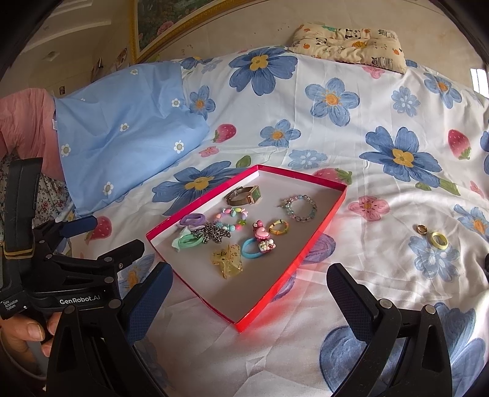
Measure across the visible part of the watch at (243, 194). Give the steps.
Actual span ≈ 6.8 cm
Edges: (225, 198), (260, 192)
Apparent span = sqrt((260 - 225)^2 + (198 - 192)^2) = 36 px
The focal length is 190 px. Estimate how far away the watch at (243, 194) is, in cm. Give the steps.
Depth = focal length * actual span / apparent span = 190 * 6.8 / 36 = 35.9 cm
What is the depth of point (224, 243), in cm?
27.4
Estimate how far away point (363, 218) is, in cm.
28.2
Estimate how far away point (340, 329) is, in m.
0.138
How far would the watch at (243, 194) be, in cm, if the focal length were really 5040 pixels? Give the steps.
Depth = focal length * actual span / apparent span = 5040 * 6.8 / 36 = 952.0 cm
